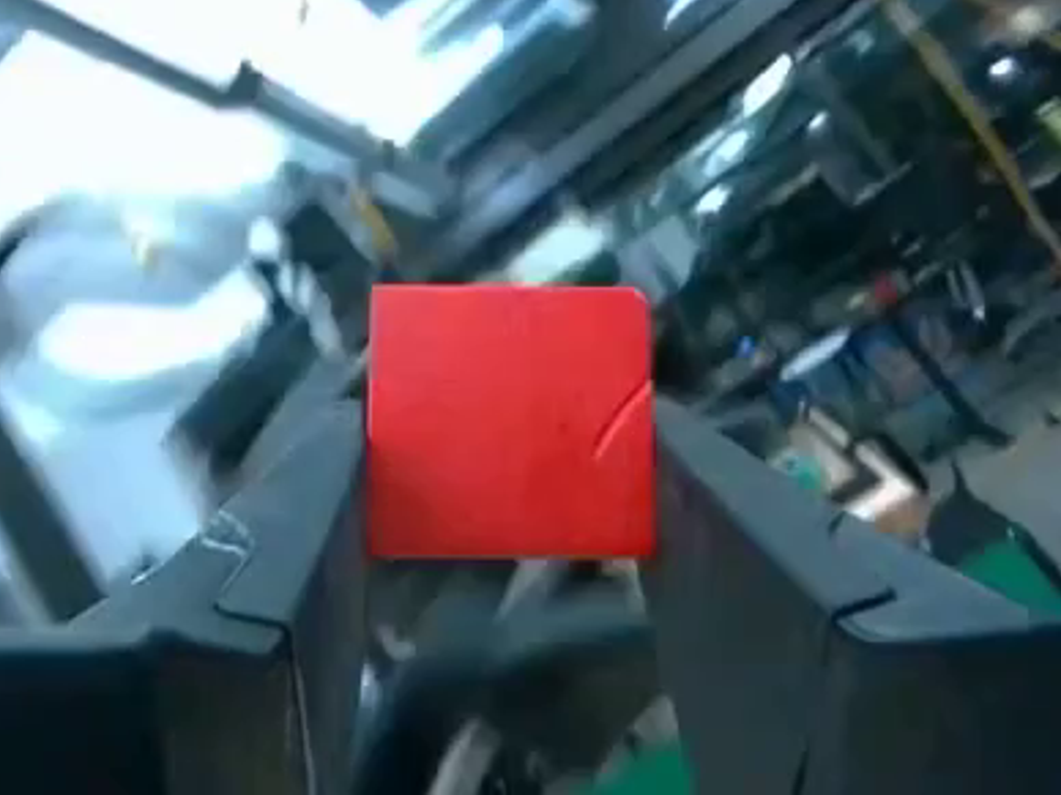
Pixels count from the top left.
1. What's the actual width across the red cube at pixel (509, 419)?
Approximately 3.0 centimeters
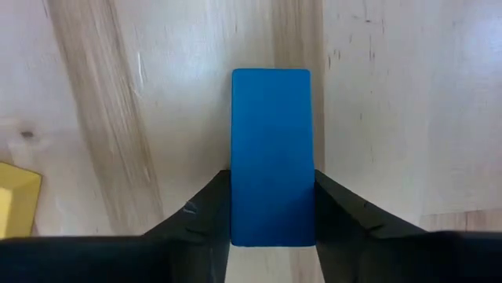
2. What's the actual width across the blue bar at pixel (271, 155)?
Approximately 2.9 centimeters
